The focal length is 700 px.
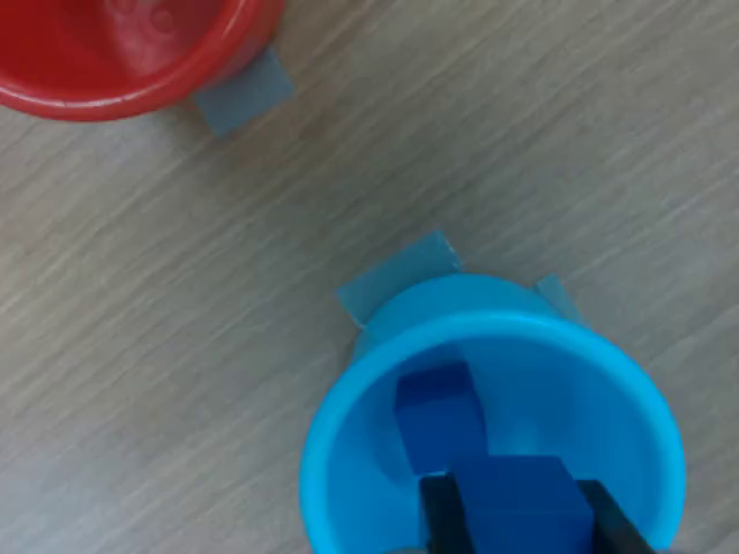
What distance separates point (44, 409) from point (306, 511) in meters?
0.131

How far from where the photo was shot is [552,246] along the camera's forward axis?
0.799ft

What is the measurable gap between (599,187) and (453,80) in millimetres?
61

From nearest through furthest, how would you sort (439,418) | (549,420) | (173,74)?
(173,74)
(439,418)
(549,420)

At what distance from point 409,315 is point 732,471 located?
0.494 ft

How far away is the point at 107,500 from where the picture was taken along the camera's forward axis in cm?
27.5

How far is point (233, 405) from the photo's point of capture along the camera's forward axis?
0.863 ft

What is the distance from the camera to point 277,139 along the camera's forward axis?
23.8cm

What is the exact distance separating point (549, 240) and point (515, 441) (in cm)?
7.3

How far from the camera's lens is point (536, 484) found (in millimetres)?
149

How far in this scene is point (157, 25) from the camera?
0.224 meters

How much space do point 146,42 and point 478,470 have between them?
6.55 inches

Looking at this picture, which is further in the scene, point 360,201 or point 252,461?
point 252,461

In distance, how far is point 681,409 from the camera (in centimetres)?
25.7

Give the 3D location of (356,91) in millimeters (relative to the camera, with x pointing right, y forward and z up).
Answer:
(-4, 233, 62)

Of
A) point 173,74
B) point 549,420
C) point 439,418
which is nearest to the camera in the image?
point 173,74

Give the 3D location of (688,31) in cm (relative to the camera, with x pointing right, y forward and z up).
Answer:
(10.1, 22.5, 7.8)

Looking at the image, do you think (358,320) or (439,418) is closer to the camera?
(439,418)

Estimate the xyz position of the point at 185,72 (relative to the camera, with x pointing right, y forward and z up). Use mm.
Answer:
(-42, 162, 47)

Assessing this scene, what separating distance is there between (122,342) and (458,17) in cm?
16.2

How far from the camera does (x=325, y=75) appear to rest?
23.2 centimetres

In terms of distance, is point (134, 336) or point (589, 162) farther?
point (134, 336)

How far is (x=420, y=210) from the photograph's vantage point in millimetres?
242
